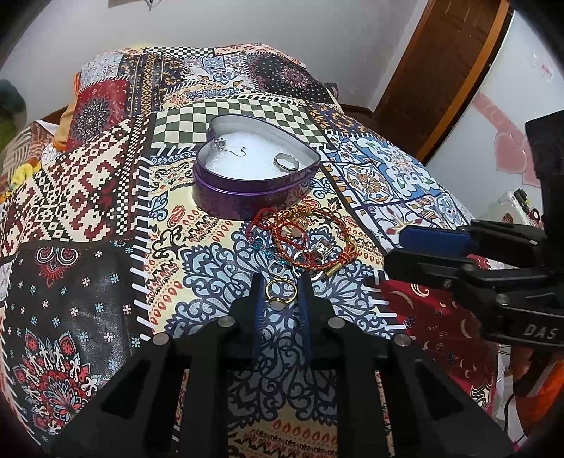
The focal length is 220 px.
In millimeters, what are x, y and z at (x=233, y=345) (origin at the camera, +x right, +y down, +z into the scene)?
(-18, 43, 69)

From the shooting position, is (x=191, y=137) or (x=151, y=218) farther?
(x=191, y=137)

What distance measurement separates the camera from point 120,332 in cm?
8.4

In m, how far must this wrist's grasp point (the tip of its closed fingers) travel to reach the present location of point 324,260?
0.032

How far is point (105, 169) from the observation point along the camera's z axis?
0.476ft

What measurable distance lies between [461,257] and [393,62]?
2.232m

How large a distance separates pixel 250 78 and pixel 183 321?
0.619 m

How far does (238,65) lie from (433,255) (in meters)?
0.709

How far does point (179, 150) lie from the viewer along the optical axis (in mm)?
179

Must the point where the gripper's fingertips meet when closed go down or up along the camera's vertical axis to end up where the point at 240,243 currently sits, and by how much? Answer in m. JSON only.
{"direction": "up", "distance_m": 0.025}

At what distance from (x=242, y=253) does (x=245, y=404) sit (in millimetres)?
87

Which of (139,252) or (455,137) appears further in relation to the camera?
(455,137)

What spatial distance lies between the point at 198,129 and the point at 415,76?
2.037 m

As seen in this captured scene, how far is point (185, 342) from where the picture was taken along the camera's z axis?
0.218 feet

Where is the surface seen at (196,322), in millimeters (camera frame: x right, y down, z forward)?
(-43, 47, 93)

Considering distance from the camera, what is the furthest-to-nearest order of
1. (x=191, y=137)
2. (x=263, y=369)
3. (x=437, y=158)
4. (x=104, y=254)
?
(x=437, y=158) → (x=191, y=137) → (x=104, y=254) → (x=263, y=369)

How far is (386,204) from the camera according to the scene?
205mm

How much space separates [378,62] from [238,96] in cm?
197.8

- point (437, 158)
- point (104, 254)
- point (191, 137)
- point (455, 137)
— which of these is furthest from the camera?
point (437, 158)

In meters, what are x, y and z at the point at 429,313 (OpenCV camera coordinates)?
(0.097, 0.057, 0.111)

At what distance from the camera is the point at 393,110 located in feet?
5.325

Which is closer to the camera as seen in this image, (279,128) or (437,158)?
(279,128)

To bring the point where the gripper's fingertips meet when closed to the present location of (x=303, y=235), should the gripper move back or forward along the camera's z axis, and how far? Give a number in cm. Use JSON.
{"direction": "forward", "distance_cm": 2.2}

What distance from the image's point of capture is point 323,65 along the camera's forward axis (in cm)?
132.4

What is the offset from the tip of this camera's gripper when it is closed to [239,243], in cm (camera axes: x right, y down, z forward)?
(-2.7, -2.4, 0.2)

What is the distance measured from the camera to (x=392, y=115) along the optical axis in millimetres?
1649

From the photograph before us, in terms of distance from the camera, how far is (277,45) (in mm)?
1067
